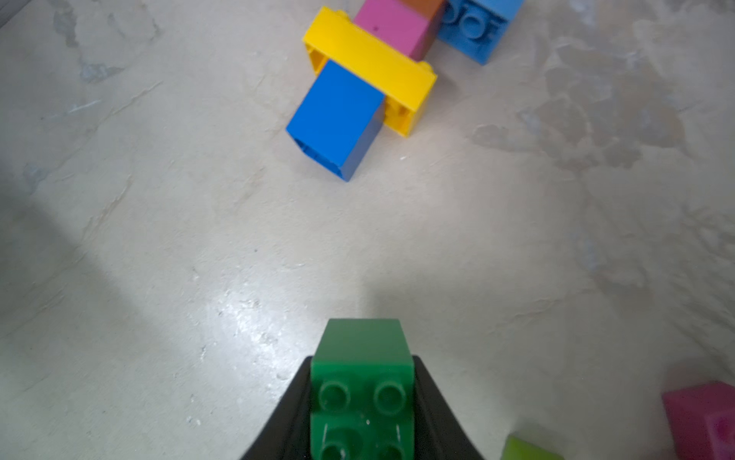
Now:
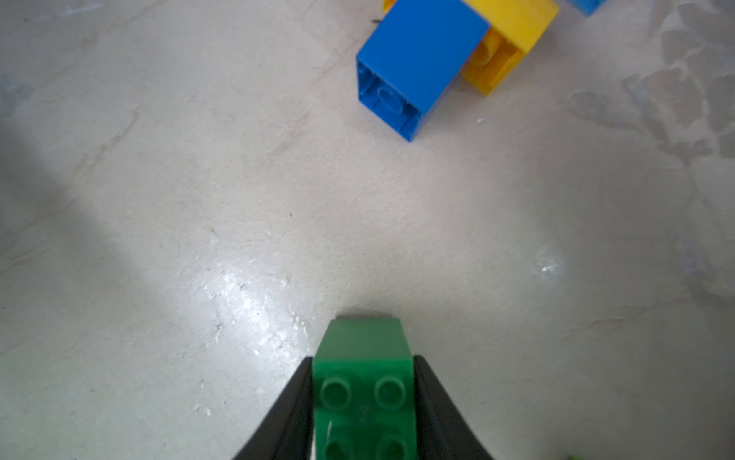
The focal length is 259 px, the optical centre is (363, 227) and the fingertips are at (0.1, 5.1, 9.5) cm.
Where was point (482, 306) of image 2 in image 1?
[419, 311]
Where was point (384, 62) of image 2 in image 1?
[308, 133]
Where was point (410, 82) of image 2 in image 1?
[329, 144]
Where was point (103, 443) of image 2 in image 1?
[114, 456]
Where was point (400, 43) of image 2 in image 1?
[318, 117]
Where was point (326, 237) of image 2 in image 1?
[286, 265]
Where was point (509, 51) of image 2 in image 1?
[406, 109]
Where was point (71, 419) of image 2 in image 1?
[87, 438]
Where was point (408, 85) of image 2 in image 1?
[327, 147]
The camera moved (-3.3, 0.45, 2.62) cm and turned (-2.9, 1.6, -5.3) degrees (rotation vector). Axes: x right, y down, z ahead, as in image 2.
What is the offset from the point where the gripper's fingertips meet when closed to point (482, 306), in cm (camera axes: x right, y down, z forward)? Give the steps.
Match in image 1: (419, 311)
Lens distortion: small
Corrected for the turn = (419, 311) rotated by (2.9, -1.6, 5.3) degrees = (403, 301)
Parallax in x = 403 - 482 = -79 px
Pixels from centre = 403 - 363 = 40 px
Depth = (focal length * move right - pixels from centre * move ahead) / parallax = (259 * (-3.3) - 40 * 2.62) / (-79) = (-854.7 - 104.8) / (-79) = -959.5 / (-79) = 12.1 cm
Right of the camera ~ 5.7 cm
Down from the camera ~ 3.5 cm
Offset = (right, down, depth) - fingertips = (5.7, 3.5, 12.1) - (0.1, 5.1, 9.5) = (5.6, -1.6, 2.6) cm
Between the fingers? no
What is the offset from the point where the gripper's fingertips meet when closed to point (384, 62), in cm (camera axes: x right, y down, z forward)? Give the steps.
Match in image 1: (308, 133)
Lens distortion: small
Corrected for the turn = (308, 133) rotated by (2.9, -1.6, 5.3) degrees = (309, 112)
Parallax in x = 309 - 384 = -75 px
Pixels from centre = 309 - 363 = -54 px
Depth = (focal length * move right - pixels from centre * move ahead) / parallax = (259 * (-3.3) - (-54) * 2.62) / (-75) = (-854.7 - (-141.48)) / (-75) = -713.22 / (-75) = 9.5 cm
Right of the camera ~ 0.8 cm
Down from the camera ~ -5.7 cm
Offset = (right, down, depth) - fingertips = (0.8, -5.7, 9.5) - (0.1, 5.1, 9.5) = (0.7, -10.8, 0.0) cm
Between the fingers? no
